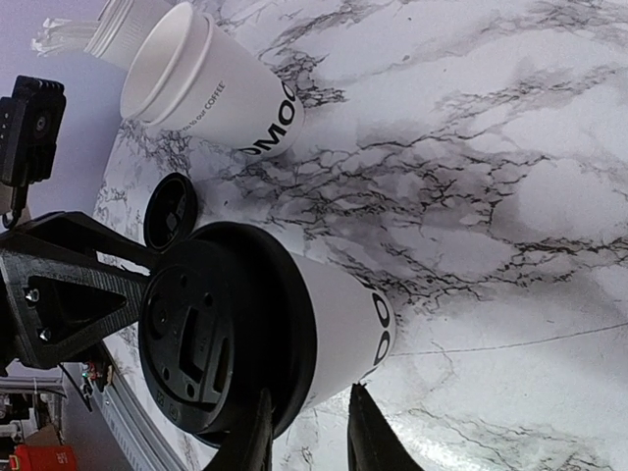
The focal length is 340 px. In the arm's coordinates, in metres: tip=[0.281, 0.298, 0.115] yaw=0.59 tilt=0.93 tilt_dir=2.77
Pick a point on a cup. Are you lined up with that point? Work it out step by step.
Cup: pixel (194, 83)
Spot straight below the gripper: (313, 402)
Gap right in the picture ≈ -0.080 m
Gap up in the picture ≈ 0.157 m
Picture right, in the arm's axes = (cos(yaw), sin(yaw)) = (cos(0.59), sin(0.59)) = (0.831, 0.556)
Picture up, in the arm's axes = (-sin(yaw), cos(yaw)) = (-0.556, 0.831)
Move = gap right × picture right + gap up × picture up = -0.080 × (0.831, 0.556) + 0.157 × (-0.556, 0.831) = (-0.154, 0.086) m
New position = tip + move = (0.281, 0.298) + (-0.154, 0.086) = (0.127, 0.384) m
Length of the move = √((-0.154)² + 0.086²) = 0.176 m
Lined up (within 0.02 m)? 0.176 ≥ 0.02, so no
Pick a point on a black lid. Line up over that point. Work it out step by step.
Black lid: pixel (171, 216)
Spot straight below the gripper: (313, 402)
Gap right in the picture ≈ -0.262 m
Gap up in the picture ≈ 0.137 m
Picture right, in the arm's axes = (cos(yaw), sin(yaw)) = (cos(0.59), sin(0.59)) = (0.831, 0.556)
Picture up, in the arm's axes = (-sin(yaw), cos(yaw)) = (-0.556, 0.831)
Move = gap right × picture right + gap up × picture up = -0.262 × (0.831, 0.556) + 0.137 × (-0.556, 0.831) = (-0.294, -0.032) m
New position = tip + move = (0.281, 0.298) + (-0.294, -0.032) = (-0.013, 0.266) m
Length of the move = √((-0.294)² + (-0.032)²) = 0.296 m
Lined up to begin with (within 0.02 m)? 0.296 ≥ 0.02, so no
